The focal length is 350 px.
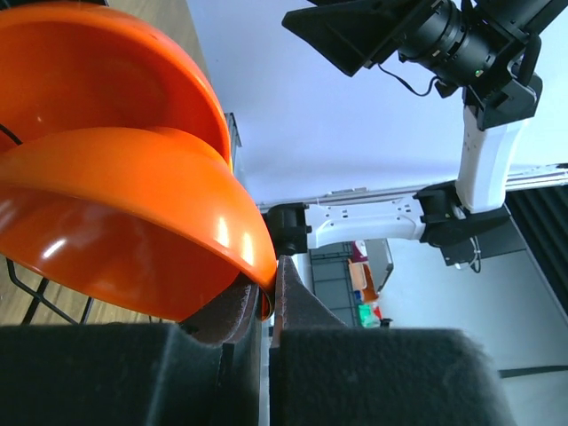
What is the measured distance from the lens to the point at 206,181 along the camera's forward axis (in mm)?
105

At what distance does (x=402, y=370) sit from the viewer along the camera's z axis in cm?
3.1

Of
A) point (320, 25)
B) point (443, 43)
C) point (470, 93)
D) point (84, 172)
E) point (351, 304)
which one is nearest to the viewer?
point (84, 172)

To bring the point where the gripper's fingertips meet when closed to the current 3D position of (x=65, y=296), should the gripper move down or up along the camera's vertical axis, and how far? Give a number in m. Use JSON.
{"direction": "down", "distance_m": 0.030}

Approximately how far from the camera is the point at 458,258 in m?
0.902

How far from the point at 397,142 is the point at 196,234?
83.8cm

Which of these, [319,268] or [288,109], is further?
[319,268]

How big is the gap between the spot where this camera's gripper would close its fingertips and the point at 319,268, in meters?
2.418

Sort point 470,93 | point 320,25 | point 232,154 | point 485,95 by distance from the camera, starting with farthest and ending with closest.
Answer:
point 232,154 > point 470,93 > point 485,95 > point 320,25

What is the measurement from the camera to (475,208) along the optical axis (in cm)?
53.7

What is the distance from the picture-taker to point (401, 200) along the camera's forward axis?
0.598m

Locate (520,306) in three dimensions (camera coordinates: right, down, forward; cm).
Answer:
(180.7, 69.0, 265.3)

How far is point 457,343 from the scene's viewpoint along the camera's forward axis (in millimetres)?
33

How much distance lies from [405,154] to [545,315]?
255.5 cm

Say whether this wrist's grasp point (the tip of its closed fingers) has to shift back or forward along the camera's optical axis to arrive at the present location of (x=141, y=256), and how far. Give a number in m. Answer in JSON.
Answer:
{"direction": "forward", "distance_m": 0.023}

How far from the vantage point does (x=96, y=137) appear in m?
0.098

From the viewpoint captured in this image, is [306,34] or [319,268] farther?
[319,268]

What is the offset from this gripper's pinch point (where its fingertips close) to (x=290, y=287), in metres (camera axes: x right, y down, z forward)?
(0.008, 0.002, -0.046)

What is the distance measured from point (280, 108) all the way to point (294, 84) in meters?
0.066

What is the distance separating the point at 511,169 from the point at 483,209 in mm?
520

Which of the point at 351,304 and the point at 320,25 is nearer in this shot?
the point at 320,25

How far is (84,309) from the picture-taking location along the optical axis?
0.226m

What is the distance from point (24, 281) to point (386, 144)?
0.810 meters

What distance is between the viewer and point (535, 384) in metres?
2.372

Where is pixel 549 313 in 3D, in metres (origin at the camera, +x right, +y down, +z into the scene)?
(2.001, 0.732, 2.609)

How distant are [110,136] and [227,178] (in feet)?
0.121

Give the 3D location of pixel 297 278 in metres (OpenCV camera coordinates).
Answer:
(0.004, 0.020, 0.113)
